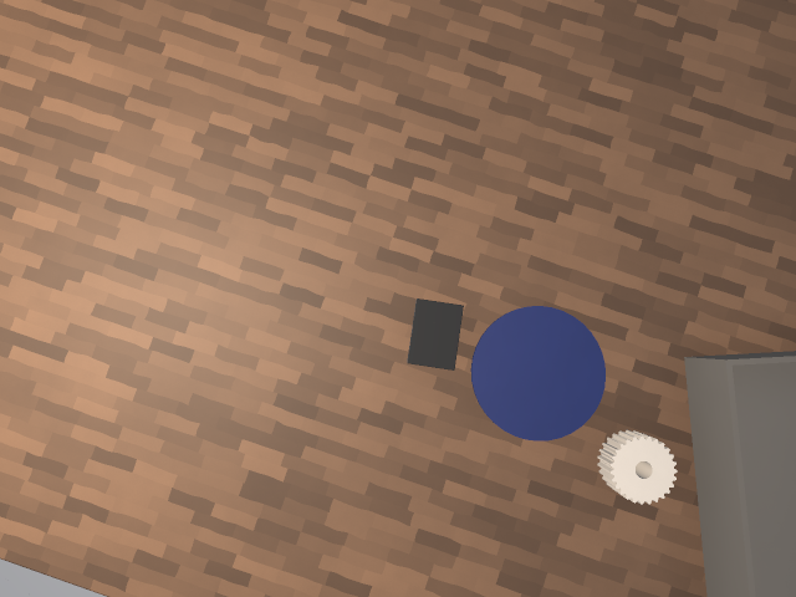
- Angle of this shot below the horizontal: 86 degrees
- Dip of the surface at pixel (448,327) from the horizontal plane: 0 degrees
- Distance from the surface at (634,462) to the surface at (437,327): 0.165 metres
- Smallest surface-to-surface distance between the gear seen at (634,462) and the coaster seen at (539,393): 0.020 metres
